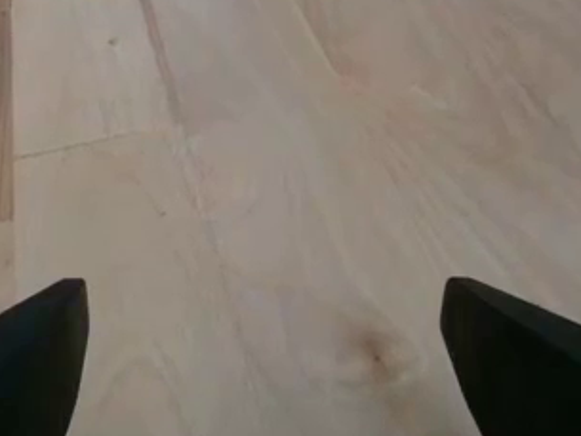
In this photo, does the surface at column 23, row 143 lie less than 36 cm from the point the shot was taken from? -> yes
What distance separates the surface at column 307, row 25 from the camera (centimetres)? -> about 19.3 cm
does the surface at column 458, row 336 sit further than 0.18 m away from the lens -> no
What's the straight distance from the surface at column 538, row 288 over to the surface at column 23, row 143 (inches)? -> about 5.2 in
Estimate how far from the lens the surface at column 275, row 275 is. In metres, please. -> about 0.138 m
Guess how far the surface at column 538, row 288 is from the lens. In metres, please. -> about 0.139 m
